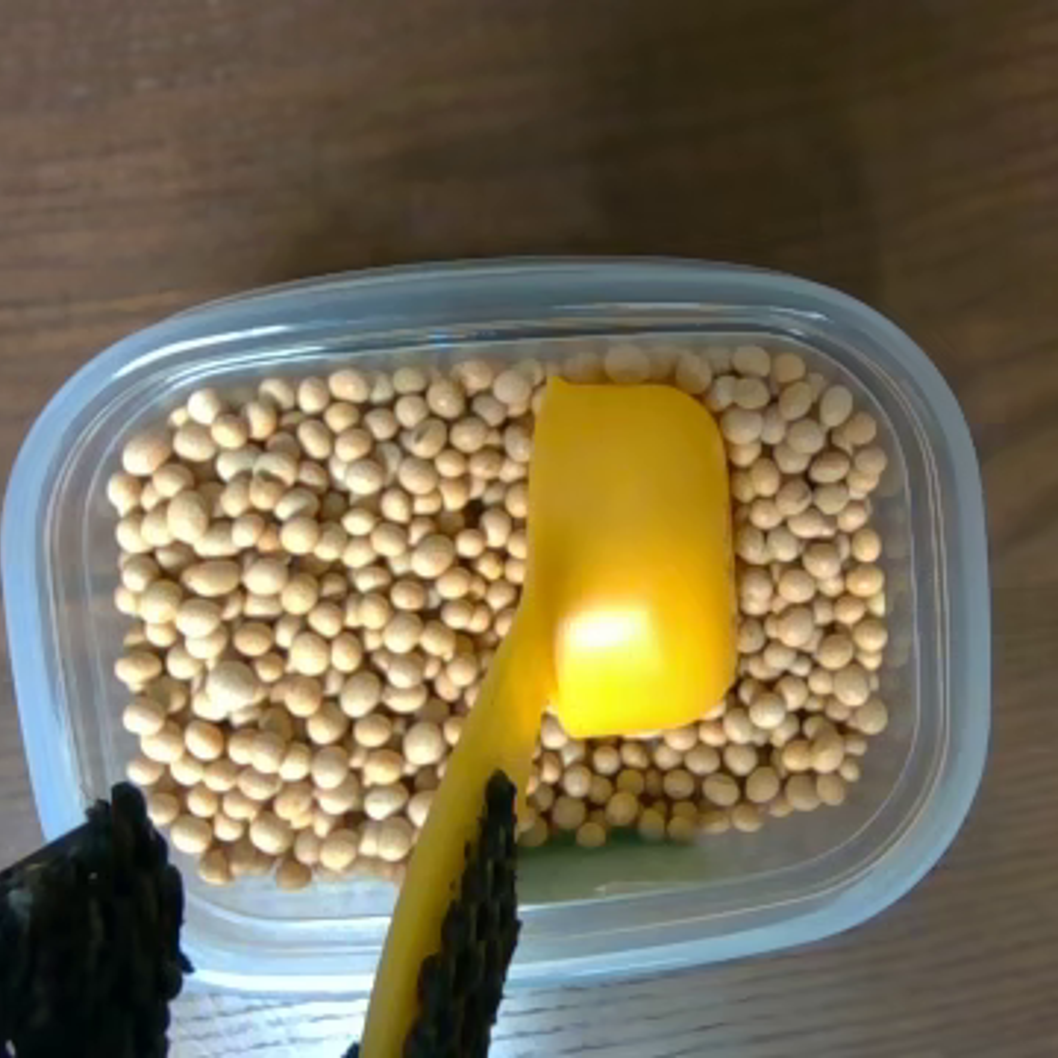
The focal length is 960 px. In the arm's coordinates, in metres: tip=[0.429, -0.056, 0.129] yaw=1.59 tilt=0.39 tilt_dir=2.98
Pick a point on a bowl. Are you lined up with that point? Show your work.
Bowl: at (639, 909)
Going straight down, the gripper lands at: (593, 719)
Gap right in the picture ≈ 0.008 m
Gap up in the picture ≈ -0.035 m
Picture right, in the arm's axes = (cos(yaw), sin(yaw)) = (cos(1.59), sin(1.59)) = (-0.019, 1.000)
Picture up, in the arm's axes = (-sin(yaw), cos(yaw)) = (-1.000, -0.019)
Move = gap right × picture right + gap up × picture up = 0.008 × (-0.019, 1.000) + (-0.035) × (-1.000, -0.019) = (0.035, 0.009) m
New position = tip + move = (0.429, -0.056) + (0.035, 0.009) = (0.464, -0.047) m
Distance to move = √(0.035² + 0.009²) = 0.036 m
Lined up (within 0.02 m)? 0.036 ≥ 0.02, so no
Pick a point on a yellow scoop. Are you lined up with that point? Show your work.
Yellow scoop: at (618, 645)
Going straight down, the gripper lands at: (593, 719)
Gap right in the picture ≈ 0.003 m
Gap up in the picture ≈ 0.014 m
Picture right, in the arm's axes = (cos(yaw), sin(yaw)) = (cos(1.59), sin(1.59)) = (-0.019, 1.000)
Picture up, in the arm's axes = (-sin(yaw), cos(yaw)) = (-1.000, -0.019)
Move = gap right × picture right + gap up × picture up = 0.003 × (-0.019, 1.000) + 0.014 × (-1.000, -0.019) = (-0.014, 0.003) m
New position = tip + move = (0.429, -0.056) + (-0.014, 0.003) = (0.415, -0.053) m
Distance to move = √((-0.014)² + 0.003²) = 0.014 m
Lined up (within 0.02 m)? 0.014 < 0.02, so yes
